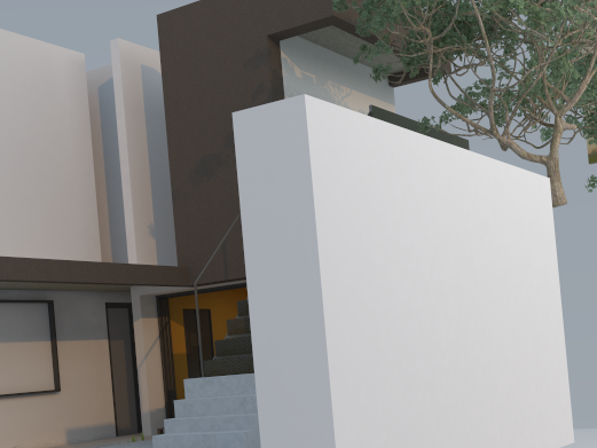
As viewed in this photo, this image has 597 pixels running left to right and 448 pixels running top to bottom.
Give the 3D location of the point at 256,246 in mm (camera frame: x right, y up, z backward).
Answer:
(-239, -131, -5717)

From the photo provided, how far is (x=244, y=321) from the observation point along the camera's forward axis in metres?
11.4

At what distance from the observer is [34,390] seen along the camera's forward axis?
13584 millimetres

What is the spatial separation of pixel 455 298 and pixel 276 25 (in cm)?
703

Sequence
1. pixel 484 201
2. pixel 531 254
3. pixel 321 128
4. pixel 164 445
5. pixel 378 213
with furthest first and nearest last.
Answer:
pixel 164 445 → pixel 531 254 → pixel 484 201 → pixel 378 213 → pixel 321 128

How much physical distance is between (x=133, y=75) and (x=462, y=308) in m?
9.30

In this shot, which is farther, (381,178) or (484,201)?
(484,201)

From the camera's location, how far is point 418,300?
6.51 metres

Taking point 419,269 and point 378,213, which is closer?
point 378,213

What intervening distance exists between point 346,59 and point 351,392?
10.1 m

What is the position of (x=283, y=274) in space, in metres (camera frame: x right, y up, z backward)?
(-0.08, -0.28, -5.61)

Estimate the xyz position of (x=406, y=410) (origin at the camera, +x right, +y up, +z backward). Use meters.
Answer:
(0.66, -1.14, -6.13)

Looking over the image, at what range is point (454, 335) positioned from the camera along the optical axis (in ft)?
22.7

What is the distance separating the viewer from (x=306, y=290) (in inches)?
217

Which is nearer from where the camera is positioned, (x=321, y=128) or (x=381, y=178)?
(x=321, y=128)

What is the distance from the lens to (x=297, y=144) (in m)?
5.62

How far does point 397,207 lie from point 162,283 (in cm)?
727

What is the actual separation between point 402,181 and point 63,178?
30.2ft

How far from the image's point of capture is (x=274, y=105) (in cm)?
572

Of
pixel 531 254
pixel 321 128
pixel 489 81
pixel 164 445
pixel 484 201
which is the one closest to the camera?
pixel 321 128

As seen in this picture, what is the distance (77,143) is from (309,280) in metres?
10.3

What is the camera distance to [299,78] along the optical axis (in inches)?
546

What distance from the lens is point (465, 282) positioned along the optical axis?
722 centimetres
